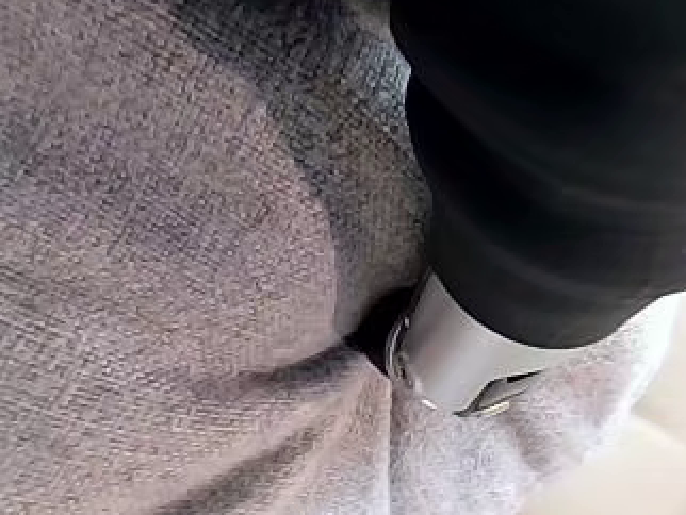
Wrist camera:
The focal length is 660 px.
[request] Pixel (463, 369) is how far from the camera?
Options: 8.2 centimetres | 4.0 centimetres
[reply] 8.2 centimetres
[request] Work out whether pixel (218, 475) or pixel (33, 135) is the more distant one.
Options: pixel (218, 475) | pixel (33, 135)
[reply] pixel (218, 475)
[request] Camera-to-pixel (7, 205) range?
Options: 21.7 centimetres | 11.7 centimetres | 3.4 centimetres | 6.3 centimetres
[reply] 6.3 centimetres
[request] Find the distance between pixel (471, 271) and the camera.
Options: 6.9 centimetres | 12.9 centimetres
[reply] 6.9 centimetres
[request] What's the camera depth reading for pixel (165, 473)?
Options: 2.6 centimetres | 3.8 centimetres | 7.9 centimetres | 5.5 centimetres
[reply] 7.9 centimetres
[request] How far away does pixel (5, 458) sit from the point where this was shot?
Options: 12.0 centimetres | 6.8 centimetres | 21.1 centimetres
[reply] 6.8 centimetres
